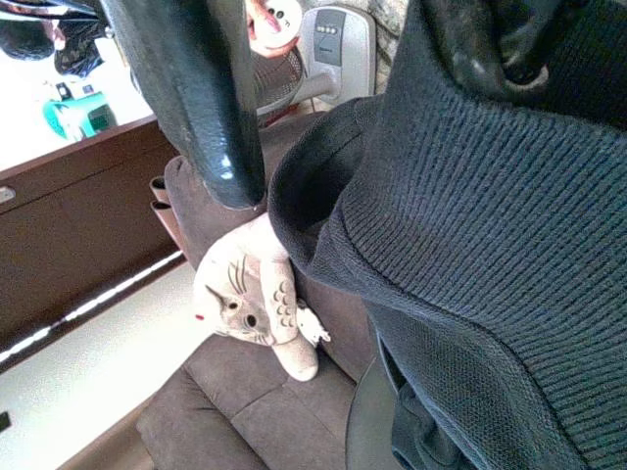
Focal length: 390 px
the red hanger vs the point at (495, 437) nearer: No red hanger in view.
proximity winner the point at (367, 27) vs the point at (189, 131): point at (189, 131)
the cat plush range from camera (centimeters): 79.6
